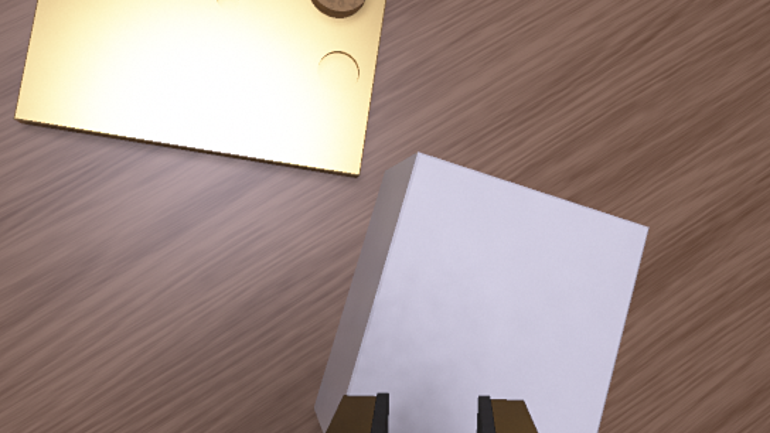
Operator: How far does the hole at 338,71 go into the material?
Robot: 0.3cm
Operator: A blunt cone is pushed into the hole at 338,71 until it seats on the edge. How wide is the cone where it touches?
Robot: 1.5cm
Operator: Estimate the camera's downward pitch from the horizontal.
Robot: 81 deg
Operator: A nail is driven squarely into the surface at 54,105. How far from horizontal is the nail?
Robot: 90 deg
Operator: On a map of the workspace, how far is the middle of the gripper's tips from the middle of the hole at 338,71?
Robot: 9.4cm
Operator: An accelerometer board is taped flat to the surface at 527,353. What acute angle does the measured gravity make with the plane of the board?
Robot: 90 deg
